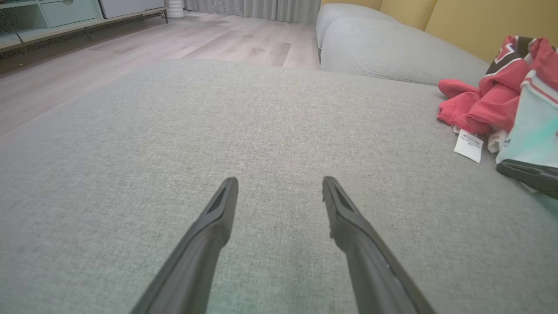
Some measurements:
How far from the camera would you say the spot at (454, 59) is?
0.628 meters
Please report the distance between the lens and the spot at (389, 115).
0.249 meters
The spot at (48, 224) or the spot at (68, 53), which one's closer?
the spot at (48, 224)
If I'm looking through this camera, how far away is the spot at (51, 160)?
0.172 meters
